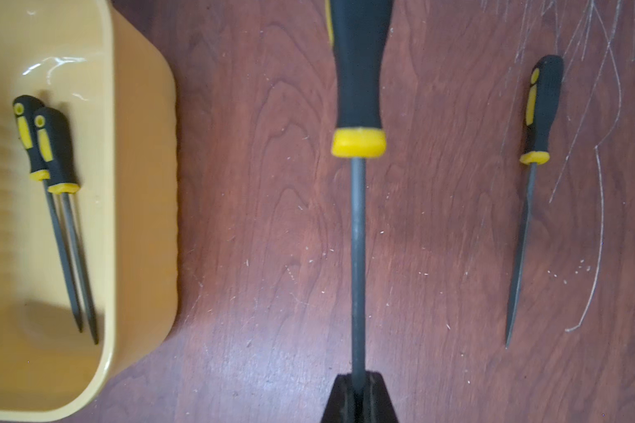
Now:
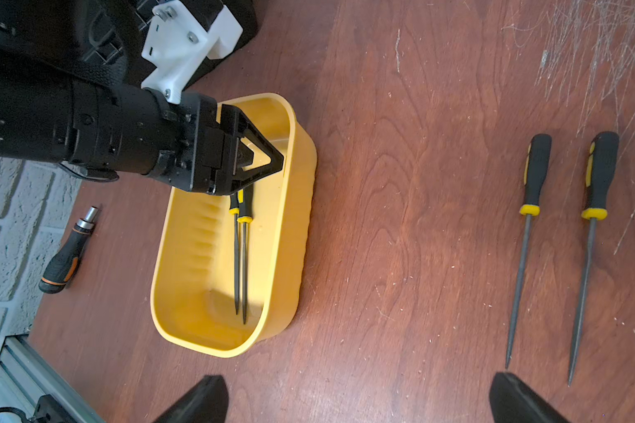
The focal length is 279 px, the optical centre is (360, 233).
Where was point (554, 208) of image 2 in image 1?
[492, 152]
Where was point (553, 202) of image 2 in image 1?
[491, 145]
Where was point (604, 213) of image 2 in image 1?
[546, 157]
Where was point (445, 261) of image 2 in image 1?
[372, 226]
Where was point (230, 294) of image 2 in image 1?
[63, 304]
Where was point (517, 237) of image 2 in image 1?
[453, 189]
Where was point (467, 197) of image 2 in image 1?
[395, 141]
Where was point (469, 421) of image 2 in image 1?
[409, 403]
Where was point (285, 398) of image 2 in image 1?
out of view
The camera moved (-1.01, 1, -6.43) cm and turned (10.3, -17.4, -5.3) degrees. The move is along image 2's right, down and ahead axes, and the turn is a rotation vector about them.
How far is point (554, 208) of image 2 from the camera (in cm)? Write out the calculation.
Match in image 1: (492, 152)
Lens distortion: small
Without the rotation = (492, 152) rotated by (-10.3, 17.4, 5.3) degrees = (616, 212)
Shift in x = 616 - 554 = 62 px
Pixels from centre = 616 - 360 = 256 px
Depth = (focal length × move right - pixels from centre × move ahead) / shift = (279 × (-1.01) - 256 × (-6.43)) / 62 = (-281.79 - (-1646.08)) / 62 = 1364.29 / 62 = 22.0 cm
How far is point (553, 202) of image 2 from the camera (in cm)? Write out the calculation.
Match in image 1: (491, 145)
Lens distortion: small
Without the rotation = (491, 145) rotated by (-10.3, 17.4, 5.3) degrees = (615, 203)
Shift in x = 615 - 553 = 62 px
Pixels from centre = 615 - 360 = 255 px
Depth = (focal length × move right - pixels from centre × move ahead) / shift = (279 × (-1.01) - 255 × (-6.43)) / 62 = (-281.79 - (-1639.65)) / 62 = 1357.86 / 62 = 21.9 cm
